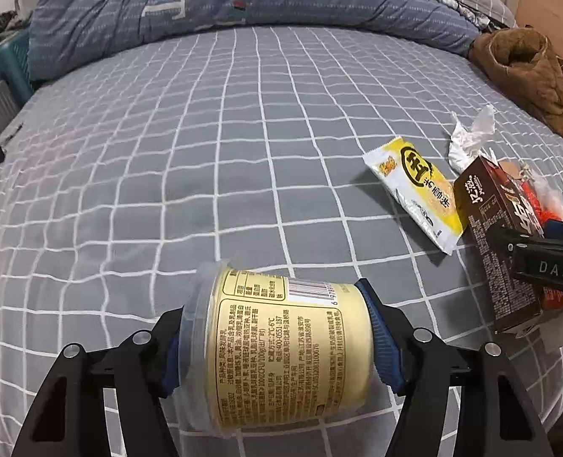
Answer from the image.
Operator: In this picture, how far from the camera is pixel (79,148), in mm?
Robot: 261
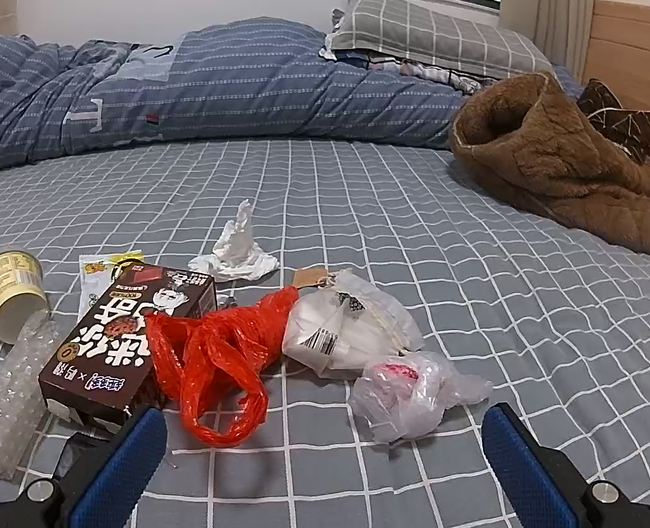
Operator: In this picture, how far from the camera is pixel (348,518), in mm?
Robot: 196
